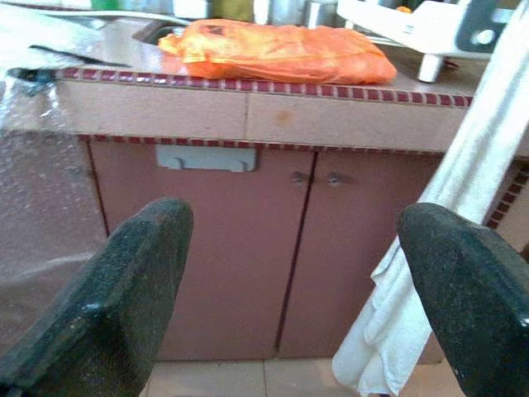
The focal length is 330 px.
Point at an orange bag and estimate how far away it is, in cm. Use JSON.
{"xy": [273, 52], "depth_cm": 39.4}
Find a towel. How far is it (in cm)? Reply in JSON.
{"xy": [464, 178], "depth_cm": 44.1}
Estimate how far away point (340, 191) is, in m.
0.563
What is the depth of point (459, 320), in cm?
7.1
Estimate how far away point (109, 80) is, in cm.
37.9
